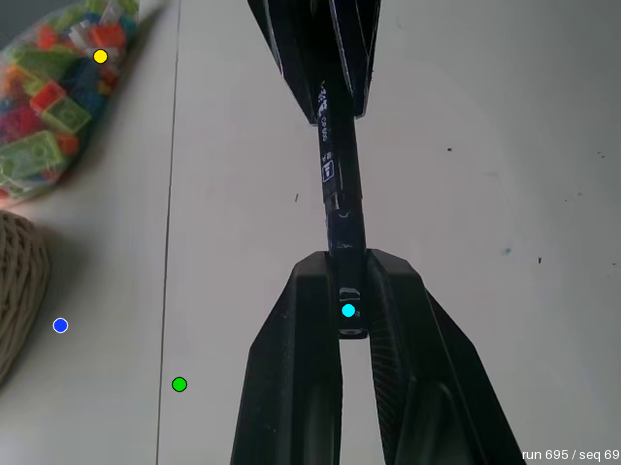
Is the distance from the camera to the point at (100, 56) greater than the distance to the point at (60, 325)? yes
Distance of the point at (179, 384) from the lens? 21.3 cm
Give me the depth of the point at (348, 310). 9.1 cm
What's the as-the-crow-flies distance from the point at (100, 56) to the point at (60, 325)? 27.8 cm
